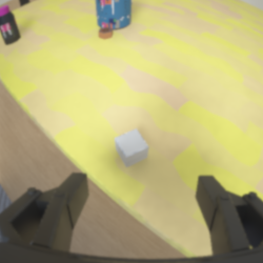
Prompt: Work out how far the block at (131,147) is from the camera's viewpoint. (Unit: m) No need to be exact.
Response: 0.18 metres.

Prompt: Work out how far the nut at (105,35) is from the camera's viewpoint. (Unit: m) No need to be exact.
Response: 0.33 metres.

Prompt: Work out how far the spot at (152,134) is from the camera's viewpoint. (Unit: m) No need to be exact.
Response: 0.22 metres.

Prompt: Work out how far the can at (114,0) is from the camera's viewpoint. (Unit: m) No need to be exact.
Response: 0.31 metres.

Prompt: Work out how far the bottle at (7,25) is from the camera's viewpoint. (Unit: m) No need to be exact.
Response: 0.32 metres.

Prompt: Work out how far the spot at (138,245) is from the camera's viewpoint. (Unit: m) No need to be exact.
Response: 0.77 metres.

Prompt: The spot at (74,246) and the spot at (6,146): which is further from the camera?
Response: The spot at (6,146).

